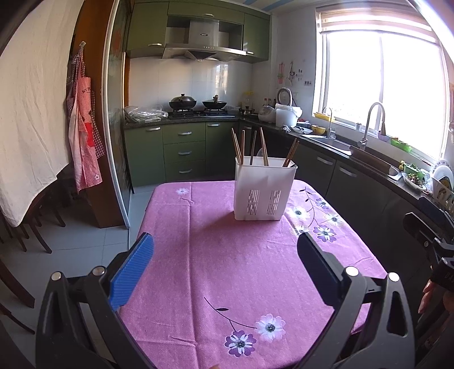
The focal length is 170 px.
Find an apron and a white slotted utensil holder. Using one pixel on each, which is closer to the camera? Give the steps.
Apron: pixel (84, 136), depth ≈ 83.4 cm
White slotted utensil holder: pixel (262, 192), depth ≈ 41.1 cm
Comparison: 41.1 < 83.4
Closer: white slotted utensil holder
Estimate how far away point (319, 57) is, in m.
1.27
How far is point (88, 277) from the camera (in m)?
0.06
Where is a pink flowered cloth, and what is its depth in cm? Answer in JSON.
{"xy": [227, 272], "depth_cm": 31.2}
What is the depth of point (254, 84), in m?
2.20
